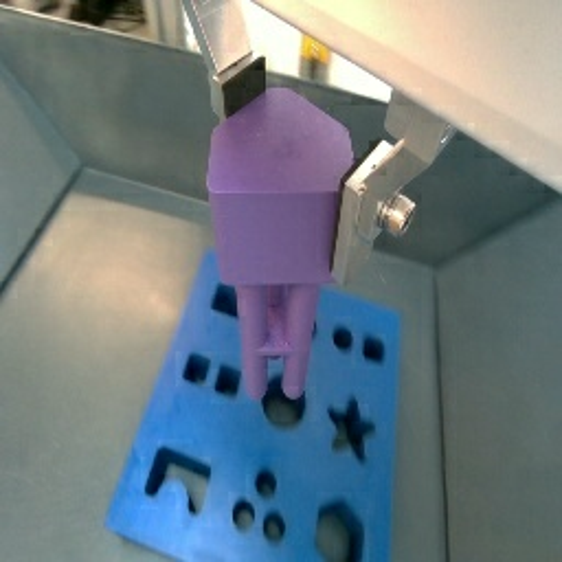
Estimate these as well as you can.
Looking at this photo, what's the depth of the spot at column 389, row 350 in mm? Approximately 361 millimeters.
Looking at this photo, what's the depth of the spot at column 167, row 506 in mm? Approximately 282 millimeters.
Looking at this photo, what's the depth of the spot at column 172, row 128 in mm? Approximately 456 millimeters.
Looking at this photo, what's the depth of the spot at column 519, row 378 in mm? Approximately 333 millimeters.
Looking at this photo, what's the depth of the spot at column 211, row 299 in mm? Approximately 374 millimeters.
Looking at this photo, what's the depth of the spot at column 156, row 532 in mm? Approximately 274 millimeters.
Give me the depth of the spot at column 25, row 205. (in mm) Approximately 452 millimeters.
